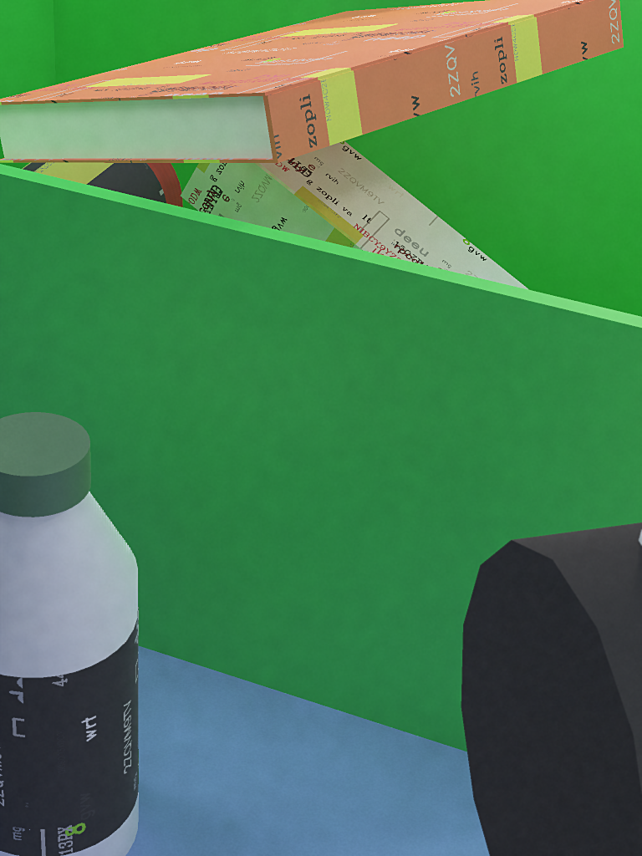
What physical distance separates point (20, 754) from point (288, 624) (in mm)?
120

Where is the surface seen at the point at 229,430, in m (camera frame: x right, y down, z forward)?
(-0.029, 0.001, 0.526)

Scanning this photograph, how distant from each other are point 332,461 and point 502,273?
209 millimetres

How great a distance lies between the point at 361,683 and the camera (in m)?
0.559

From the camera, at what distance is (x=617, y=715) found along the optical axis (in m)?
0.279

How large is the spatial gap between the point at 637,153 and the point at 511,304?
0.998ft

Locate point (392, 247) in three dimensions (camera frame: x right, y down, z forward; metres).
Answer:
(0.029, -0.072, 0.677)

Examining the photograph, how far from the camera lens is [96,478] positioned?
1.832ft

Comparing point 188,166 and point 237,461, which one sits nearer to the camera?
point 237,461

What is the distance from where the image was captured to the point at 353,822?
52.7cm

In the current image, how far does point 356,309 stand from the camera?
0.486 m

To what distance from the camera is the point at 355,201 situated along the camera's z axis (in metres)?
0.684

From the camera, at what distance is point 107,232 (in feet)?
1.661

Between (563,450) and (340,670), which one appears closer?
(563,450)

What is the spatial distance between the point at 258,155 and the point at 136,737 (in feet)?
0.597

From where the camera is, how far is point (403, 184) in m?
0.796

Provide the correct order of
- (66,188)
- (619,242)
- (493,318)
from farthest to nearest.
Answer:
(619,242)
(66,188)
(493,318)
